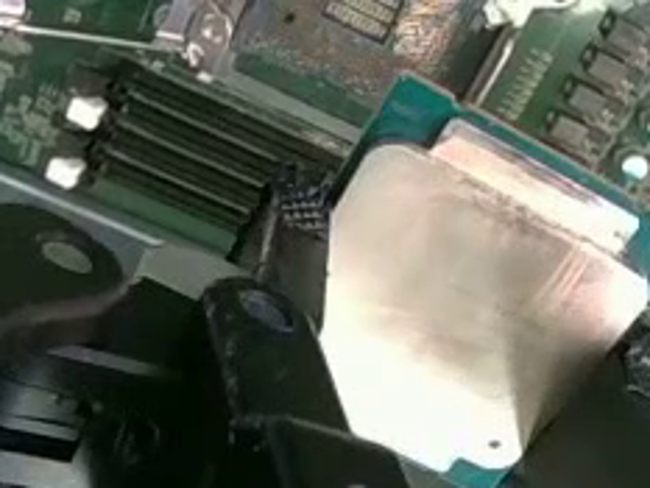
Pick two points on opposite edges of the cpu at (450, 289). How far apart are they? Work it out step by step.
Actual size ≈ 4.1 cm
Edge pixels: (327, 221), (589, 365)
Apparent size = √((589 − 327)² + (365 − 221)²) = 299 px
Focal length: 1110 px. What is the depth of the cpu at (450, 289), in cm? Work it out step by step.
Depth = focal length × actual size ÷ apparent size = 1110 × 4.1 ÷ 299 = 15.2 cm
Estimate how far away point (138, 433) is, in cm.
10.7
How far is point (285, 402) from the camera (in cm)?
9.7
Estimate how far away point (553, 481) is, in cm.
14.7
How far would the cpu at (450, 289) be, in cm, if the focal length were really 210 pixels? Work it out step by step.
Depth = focal length × actual size ÷ apparent size = 210 × 4.1 ÷ 299 = 2.9 cm
